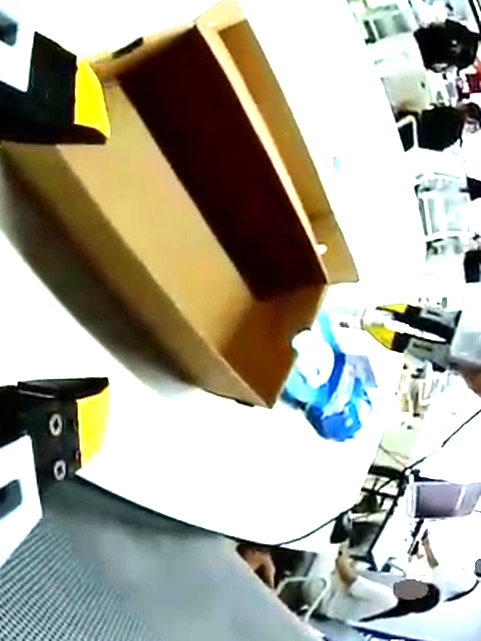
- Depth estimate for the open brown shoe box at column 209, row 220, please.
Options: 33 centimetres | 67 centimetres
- 33 centimetres
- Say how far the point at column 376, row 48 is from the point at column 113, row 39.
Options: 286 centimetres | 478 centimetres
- 286 centimetres
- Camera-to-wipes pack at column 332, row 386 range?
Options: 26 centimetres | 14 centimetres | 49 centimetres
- 49 centimetres
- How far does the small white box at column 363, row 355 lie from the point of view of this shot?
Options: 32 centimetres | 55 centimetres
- 55 centimetres
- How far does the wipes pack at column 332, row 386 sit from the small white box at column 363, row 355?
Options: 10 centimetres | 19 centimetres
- 10 centimetres
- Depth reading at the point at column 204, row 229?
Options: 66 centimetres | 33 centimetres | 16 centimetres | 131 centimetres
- 33 centimetres
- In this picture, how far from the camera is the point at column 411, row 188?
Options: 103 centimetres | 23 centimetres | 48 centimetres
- 103 centimetres
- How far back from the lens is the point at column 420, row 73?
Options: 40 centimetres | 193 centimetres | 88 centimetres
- 193 centimetres
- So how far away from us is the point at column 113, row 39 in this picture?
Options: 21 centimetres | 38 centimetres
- 21 centimetres
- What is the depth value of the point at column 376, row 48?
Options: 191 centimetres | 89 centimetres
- 191 centimetres
